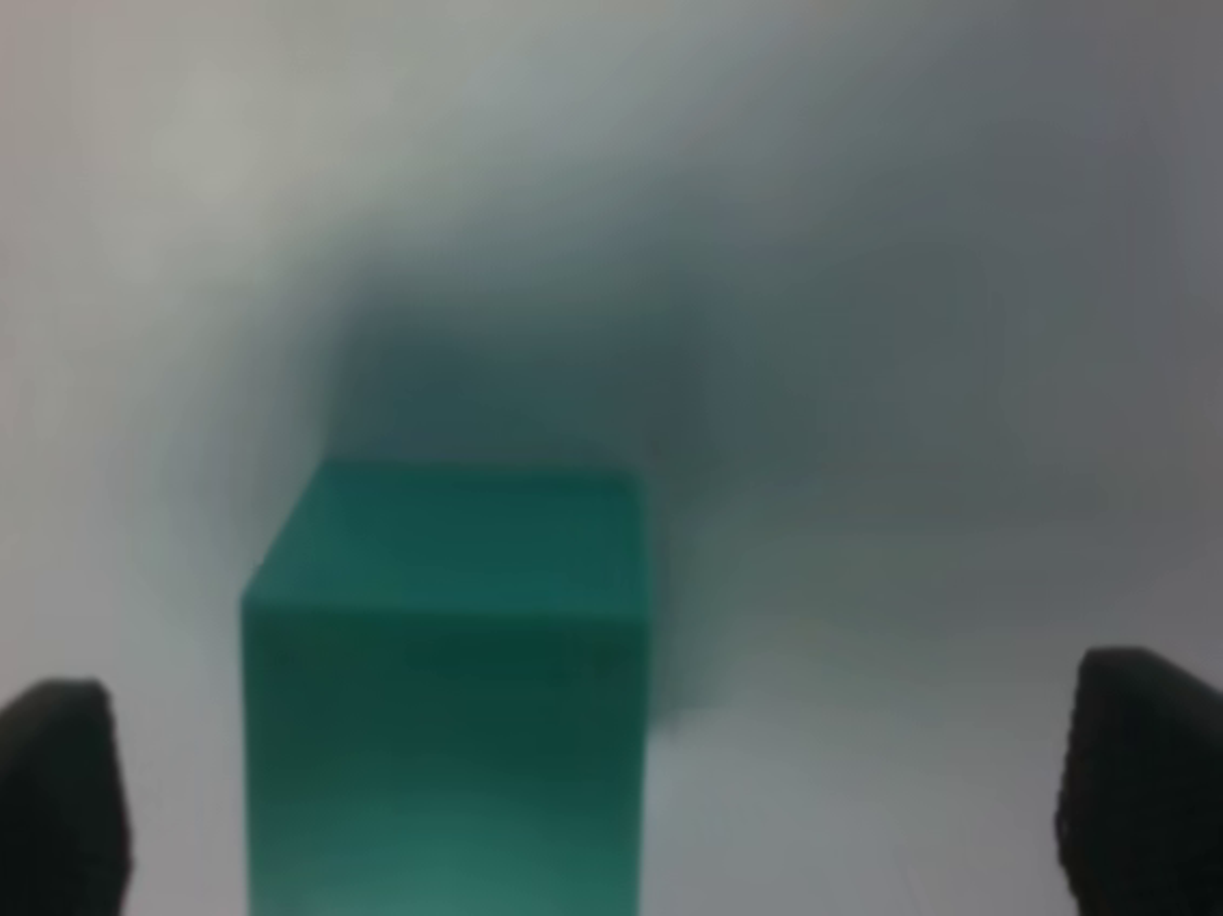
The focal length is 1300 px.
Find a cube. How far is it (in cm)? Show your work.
Position in the image: (448, 690)
Opposite edges: (245, 689), (647, 689)
Apparent size = 647 - 245 = 402 px
True size: about 4.0 cm
Distance = focal length * true size / apparent size = 1300 * 4.0 / 402 = 12.9 cm
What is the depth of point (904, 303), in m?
0.156
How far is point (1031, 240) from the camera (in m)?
0.153
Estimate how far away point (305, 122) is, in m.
0.154
